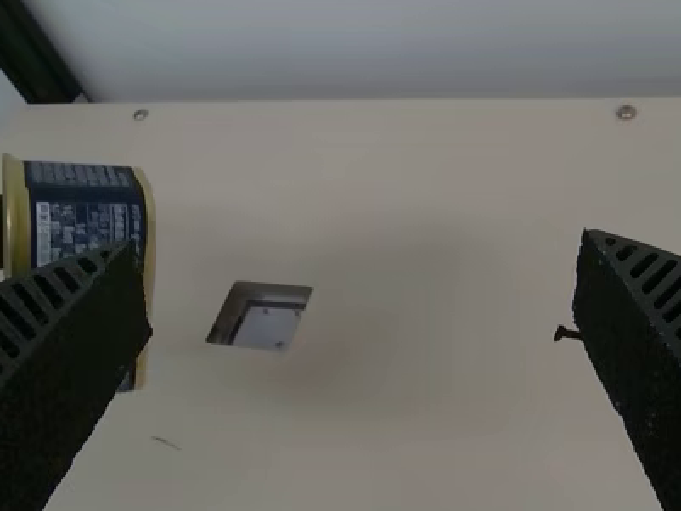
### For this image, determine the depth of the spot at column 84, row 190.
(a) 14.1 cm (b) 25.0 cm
b

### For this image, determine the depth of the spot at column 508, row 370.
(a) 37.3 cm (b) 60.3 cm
a

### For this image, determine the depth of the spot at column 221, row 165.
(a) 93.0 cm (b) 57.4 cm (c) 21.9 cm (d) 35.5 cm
b

